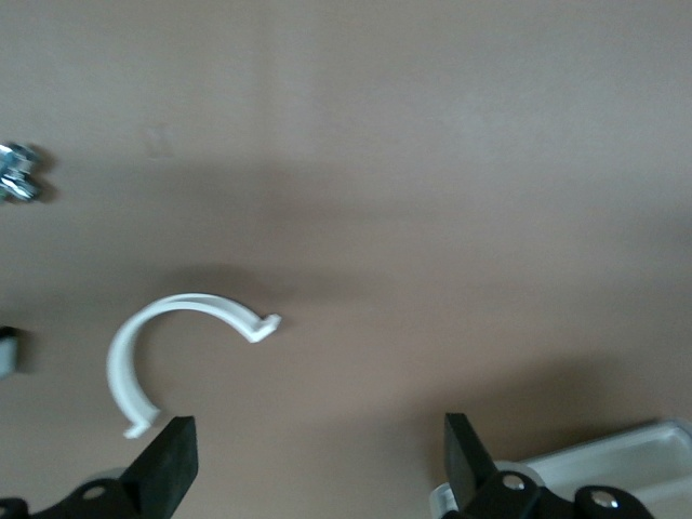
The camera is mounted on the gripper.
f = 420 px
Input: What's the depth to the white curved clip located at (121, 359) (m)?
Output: Its depth is about 0.41 m.
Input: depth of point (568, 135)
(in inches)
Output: Looks like 15 in.
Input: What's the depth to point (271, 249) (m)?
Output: It's about 0.40 m away.
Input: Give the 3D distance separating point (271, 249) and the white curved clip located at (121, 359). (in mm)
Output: Roughly 186 mm in a straight line.
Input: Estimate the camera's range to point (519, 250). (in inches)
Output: Estimated at 16 in.
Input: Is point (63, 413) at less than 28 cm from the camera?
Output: No.
